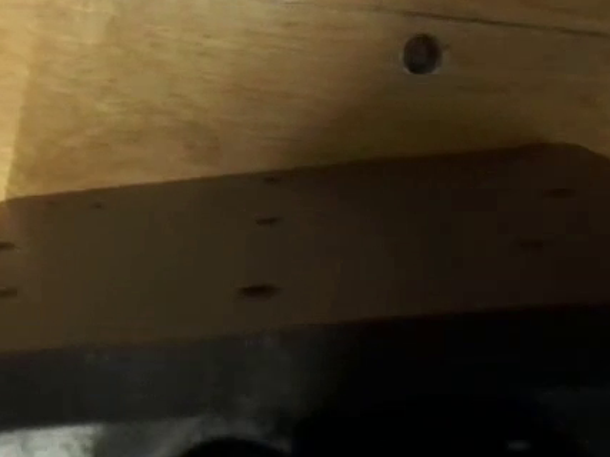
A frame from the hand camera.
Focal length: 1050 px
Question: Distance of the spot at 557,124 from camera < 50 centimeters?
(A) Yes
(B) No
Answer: (A) Yes

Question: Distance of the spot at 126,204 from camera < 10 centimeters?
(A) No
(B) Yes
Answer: (A) No

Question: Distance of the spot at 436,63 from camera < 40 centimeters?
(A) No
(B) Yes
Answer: (B) Yes

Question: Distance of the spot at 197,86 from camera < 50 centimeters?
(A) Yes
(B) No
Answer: (A) Yes

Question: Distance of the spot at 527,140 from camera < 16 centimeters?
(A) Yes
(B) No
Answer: (B) No

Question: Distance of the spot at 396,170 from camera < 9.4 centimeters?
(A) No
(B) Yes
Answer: (A) No

